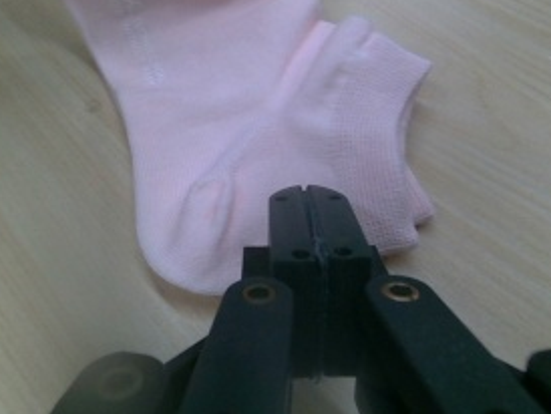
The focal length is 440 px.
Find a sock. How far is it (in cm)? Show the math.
Position in the image: (260, 91)
Edge pixels: (127, 125), (417, 56)
Span in the image = √((417 − 127)² + (125 − 56)²) = 298 px
Real span ≈ 9.0 cm
Distance from the camera = focal length × real span ÷ span in the image = 440 × 9.0 ÷ 298 = 13.3 cm
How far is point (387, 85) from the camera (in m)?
0.124
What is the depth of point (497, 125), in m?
0.138
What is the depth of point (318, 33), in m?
0.147
